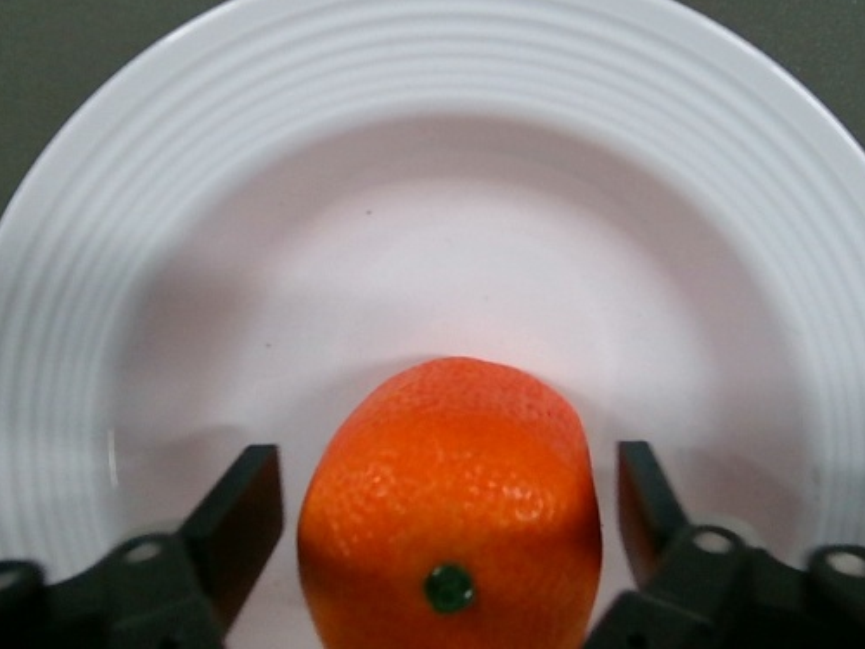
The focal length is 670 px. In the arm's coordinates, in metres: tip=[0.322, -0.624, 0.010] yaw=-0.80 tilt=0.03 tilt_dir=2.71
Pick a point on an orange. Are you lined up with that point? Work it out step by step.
Orange: pixel (447, 535)
Going straight down, the gripper lands at: (450, 494)
Gap right in the picture ≈ 0.004 m
Gap up in the picture ≈ 0.013 m (measured in the arm's xy plane; from this camera angle, the point appears below the landing spot)
Picture right, in the arm's axes = (cos(yaw), sin(yaw)) = (cos(-0.80), sin(-0.80)) = (0.697, -0.717)
Picture up, in the arm's axes = (-sin(yaw), cos(yaw)) = (0.717, 0.697)
Move = gap right × picture right + gap up × picture up = 0.004 × (0.697, -0.717) + 0.013 × (0.717, 0.697) = (0.012, 0.006) m
Target = tip + move = (0.322, -0.624) + (0.012, 0.006) = (0.334, -0.618) m
Length of the move = √(0.012² + 0.006²) = 0.013 m
Lined up (within 0.02 m)? 0.013 < 0.02, so yes
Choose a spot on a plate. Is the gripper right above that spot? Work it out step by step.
Plate: pixel (390, 163)
Going straight down, the gripper lands at: (450, 494)
Gap right in the picture ≈ -0.011 m
Gap up in the picture ≈ 0.080 m
Picture right, in the arm's axes = (cos(yaw), sin(yaw)) = (cos(-0.80), sin(-0.80)) = (0.697, -0.717)
Picture up, in the arm's axes = (-sin(yaw), cos(yaw)) = (0.717, 0.697)
Move = gap right × picture right + gap up × picture up = -0.011 × (0.697, -0.717) + 0.080 × (0.717, 0.697) = (0.050, 0.064) m
Target = tip + move = (0.322, -0.624) + (0.050, 0.064) = (0.372, -0.560) m
Length of the move = √(0.050² + 0.064²) = 0.081 m
Lined up (within 0.02 m)? 0.081 ≥ 0.02, so no
